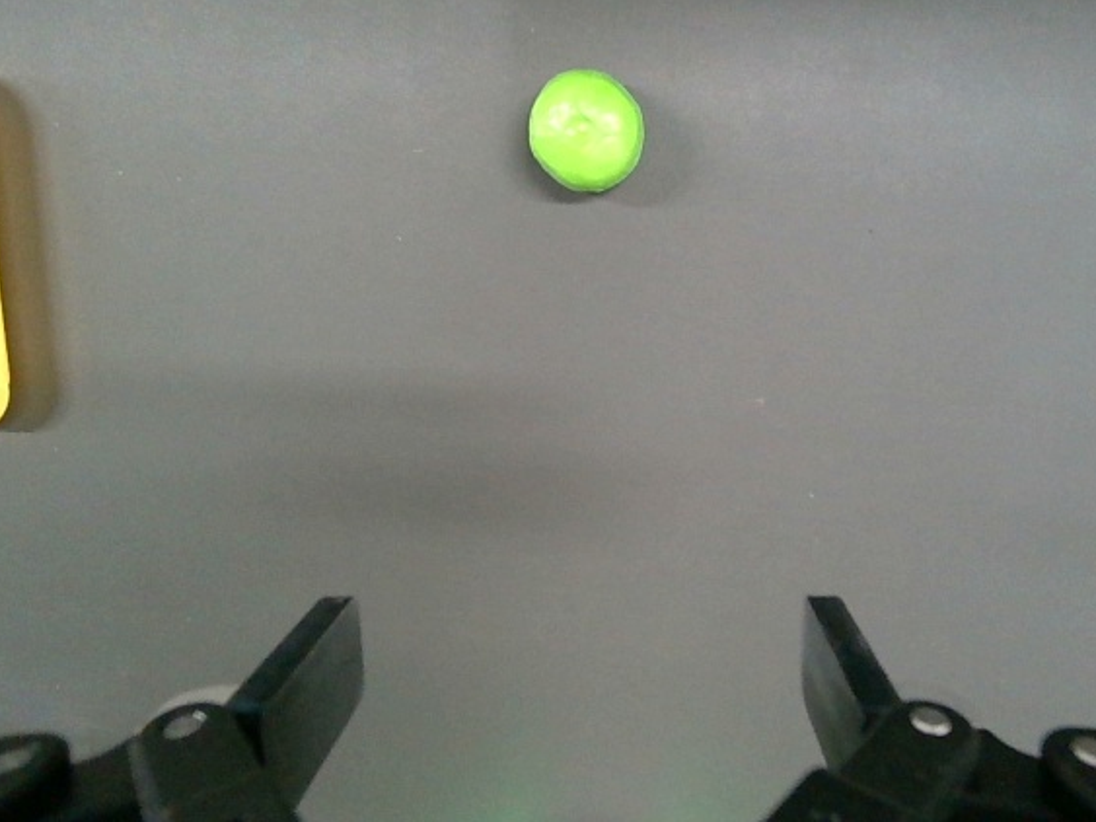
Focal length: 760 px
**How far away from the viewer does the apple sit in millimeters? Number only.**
462

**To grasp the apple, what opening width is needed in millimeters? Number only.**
76

